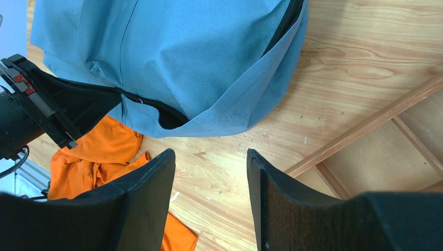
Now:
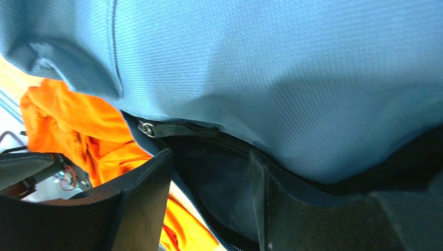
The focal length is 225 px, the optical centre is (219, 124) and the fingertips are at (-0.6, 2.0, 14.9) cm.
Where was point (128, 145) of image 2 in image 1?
[128, 165]
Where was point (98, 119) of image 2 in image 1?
[108, 146]
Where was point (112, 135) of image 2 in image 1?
[117, 155]
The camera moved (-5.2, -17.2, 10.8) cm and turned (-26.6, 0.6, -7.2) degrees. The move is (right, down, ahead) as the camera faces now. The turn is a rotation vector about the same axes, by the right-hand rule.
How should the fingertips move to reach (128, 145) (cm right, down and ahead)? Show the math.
Same point in image 1: (128, 165)
Lens distortion: small
Corrected for the turn = (128, 165) rotated by (26.6, -0.6, 7.2) degrees = (124, 46)
Shift in y = 46 - 145 = -99 px
Pixels from centre = 46 - 124 = -78 px
Depth = (focal length * move down - pixels from centre * move ahead) / shift = (225 * (-17.2) - (-78) * 10.8) / (-99) = (-3870 - (-842.4)) / (-99) = -3027.6 / (-99) = 30.6 cm
Right of the camera = (x - centre x) * depth / focal length = (128 - 219) * 30.6 / 225 = -12.4 cm
Down from the camera = (y - centre y) * depth / focal length = (145 - 124) * 30.6 / 225 = 2.9 cm
From the fingertips = (right, down, depth) - fingertips = (-12.4, 2.9, 30.6) - (-0.6, 2.0, 14.9) = (-11.8, 0.9, 15.7) cm
Would the fingertips close on that exact spot? no
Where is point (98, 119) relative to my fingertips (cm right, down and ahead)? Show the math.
Same point in image 1: (108, 146)
Lens distortion: small
Corrected for the turn = (108, 146) rotated by (26.6, -0.6, 7.2) degrees = (101, 21)
Shift in y = 21 - 119 = -98 px
Pixels from centre = 21 - 124 = -103 px
Depth = (focal length * move down - pixels from centre * move ahead) / shift = (225 * (-17.2) - (-103) * 10.8) / (-98) = (-3870 - (-1112.4)) / (-98) = -2757.6 / (-98) = 28.1 cm
Right of the camera = (x - centre x) * depth / focal length = (98 - 219) * 28.1 / 225 = -15.1 cm
Down from the camera = (y - centre y) * depth / focal length = (119 - 124) * 28.1 / 225 = -0.6 cm
From the fingertips = (right, down, depth) - fingertips = (-15.1, -0.6, 28.1) - (-0.6, 2.0, 14.9) = (-14.5, -2.6, 13.2) cm
Would the fingertips close on that exact spot? no
